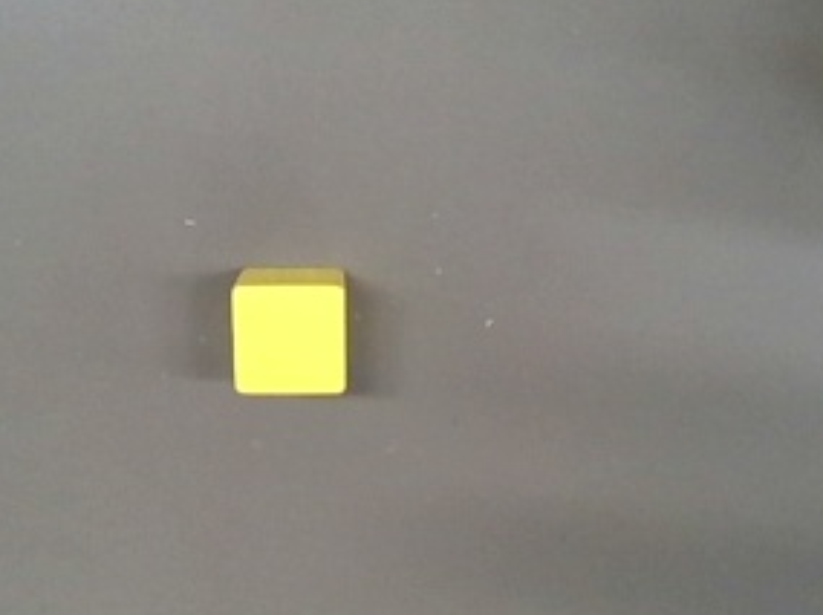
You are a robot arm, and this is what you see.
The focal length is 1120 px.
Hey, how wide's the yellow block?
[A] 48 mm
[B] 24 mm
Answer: [A] 48 mm
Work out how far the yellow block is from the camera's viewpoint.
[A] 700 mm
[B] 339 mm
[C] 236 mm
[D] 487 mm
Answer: [D] 487 mm
